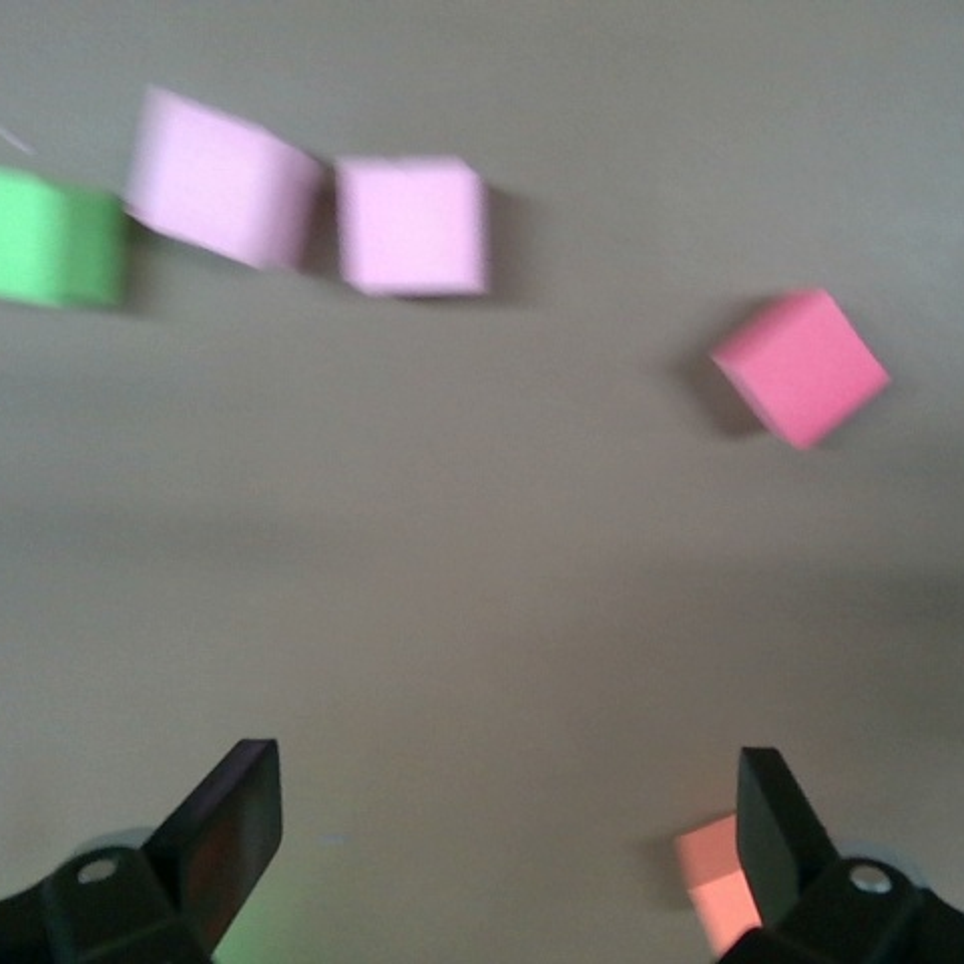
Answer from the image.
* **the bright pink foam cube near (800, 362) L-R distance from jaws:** right: 5.2 inches
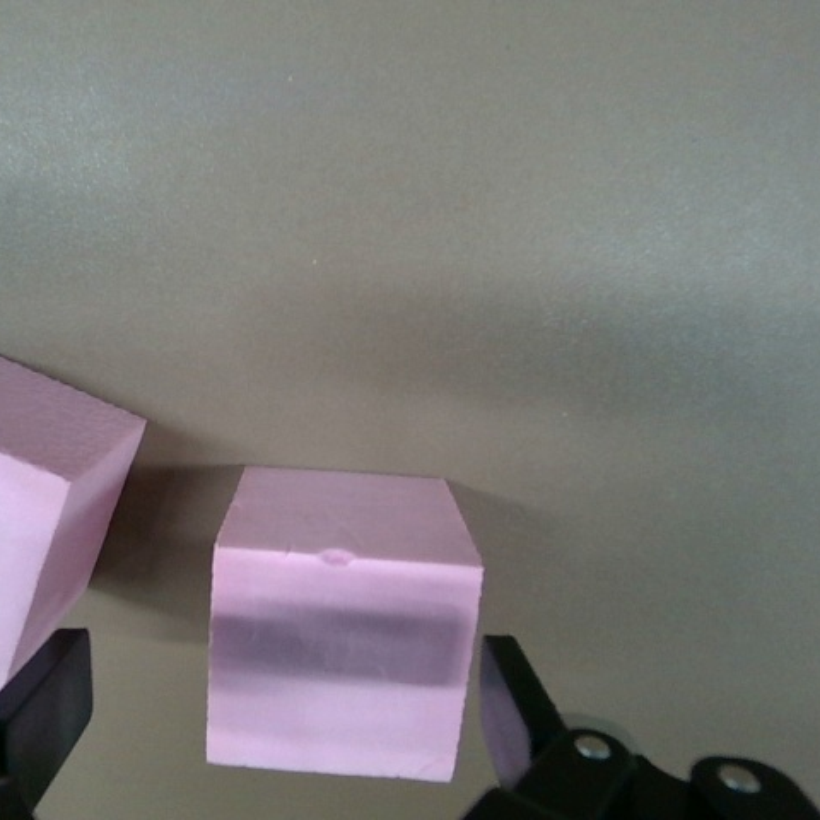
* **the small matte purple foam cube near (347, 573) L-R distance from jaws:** right: 0.6 inches
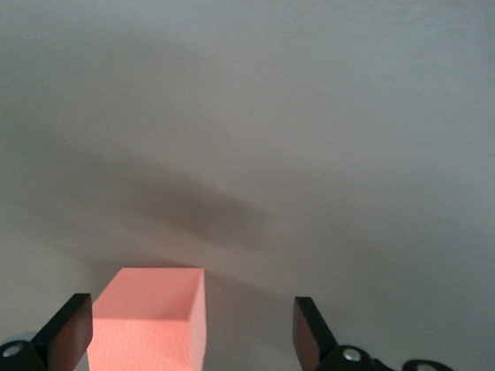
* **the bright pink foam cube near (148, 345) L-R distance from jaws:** left: 0.9 inches
